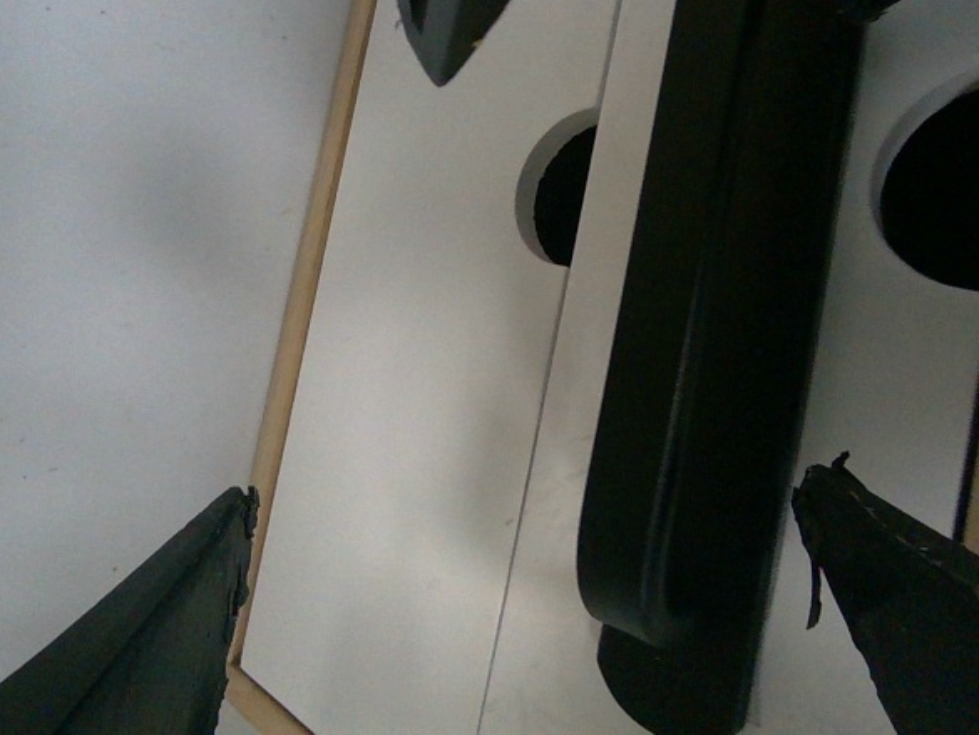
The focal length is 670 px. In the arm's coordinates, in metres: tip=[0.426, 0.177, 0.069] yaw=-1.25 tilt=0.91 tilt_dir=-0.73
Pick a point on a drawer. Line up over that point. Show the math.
Drawer: at (862, 385)
Going straight down, the gripper lands at: (78, 364)
Error right in the picture ≈ 0.052 m
Error up in the picture ≈ 0.014 m, ignoring height (the point only appears below the landing spot because of the viewpoint)
Picture right, in the arm's axes = (cos(yaw), sin(yaw)) = (cos(-1.25), sin(-1.25)) = (0.315, -0.949)
Picture up, in the arm's axes = (-sin(yaw), cos(yaw)) = (0.949, 0.315)
Move = error right × picture right + error up × picture up = 0.052 × (0.315, -0.949) + 0.014 × (0.949, 0.315) = (0.030, -0.045) m
Goal = tip + move = (0.426, 0.177) + (0.030, -0.045) = (0.456, 0.132) m
Length of the move = √(0.030² + (-0.045)²) = 0.054 m
Lined up to begin with (within 0.02 m)? 0.054 ≥ 0.02, so no
